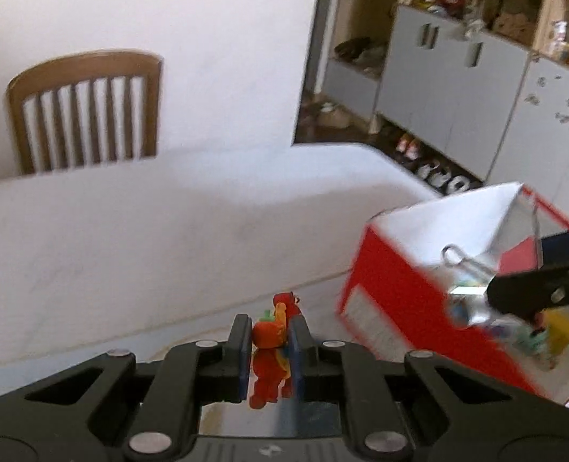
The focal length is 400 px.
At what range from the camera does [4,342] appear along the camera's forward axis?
27.5cm

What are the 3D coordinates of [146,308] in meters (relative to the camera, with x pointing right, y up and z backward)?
(-0.124, -0.070, -0.342)

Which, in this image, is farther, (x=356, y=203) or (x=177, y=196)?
(x=356, y=203)

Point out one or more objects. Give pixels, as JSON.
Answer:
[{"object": "clip", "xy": [468, 284]}]

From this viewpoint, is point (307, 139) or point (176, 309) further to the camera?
point (307, 139)

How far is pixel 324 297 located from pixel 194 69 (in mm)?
973

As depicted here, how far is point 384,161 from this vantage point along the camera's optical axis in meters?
0.67

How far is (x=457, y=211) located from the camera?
0.39 metres

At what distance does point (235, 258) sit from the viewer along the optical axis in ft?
1.36

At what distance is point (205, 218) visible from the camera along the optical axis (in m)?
0.46

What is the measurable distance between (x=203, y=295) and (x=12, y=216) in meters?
0.26

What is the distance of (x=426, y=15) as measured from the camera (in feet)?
6.74

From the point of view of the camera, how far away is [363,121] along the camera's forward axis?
2.79 meters

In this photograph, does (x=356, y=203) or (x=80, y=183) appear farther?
(x=356, y=203)

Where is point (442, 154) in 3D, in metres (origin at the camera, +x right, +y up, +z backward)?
(0.949, 0.460, -2.255)

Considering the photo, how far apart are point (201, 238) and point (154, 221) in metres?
0.06

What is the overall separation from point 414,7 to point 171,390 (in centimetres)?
265.3

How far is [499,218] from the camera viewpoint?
460 millimetres
